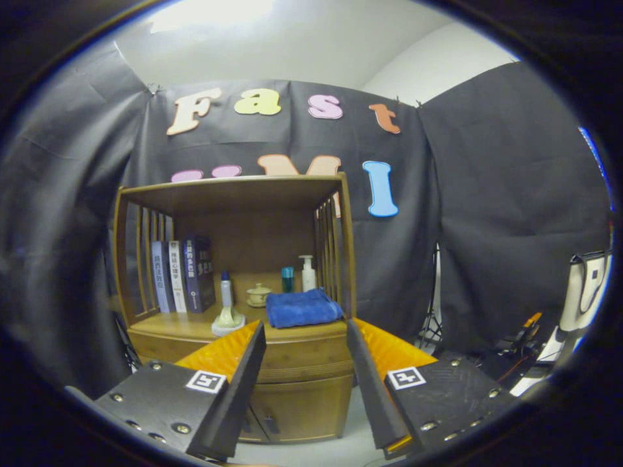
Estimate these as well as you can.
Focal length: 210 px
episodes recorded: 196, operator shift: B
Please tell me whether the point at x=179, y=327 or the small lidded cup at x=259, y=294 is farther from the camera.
The small lidded cup.

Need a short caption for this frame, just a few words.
Gripper facing a wooden shelf cabinet

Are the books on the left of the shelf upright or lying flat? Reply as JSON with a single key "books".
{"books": "upright"}

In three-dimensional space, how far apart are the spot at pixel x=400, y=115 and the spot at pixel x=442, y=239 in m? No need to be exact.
Approx. 0.91 m.

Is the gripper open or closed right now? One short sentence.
The gripper is open.

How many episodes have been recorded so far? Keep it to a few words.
196 episodes

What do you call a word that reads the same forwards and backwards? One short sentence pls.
It's called a palindrome.

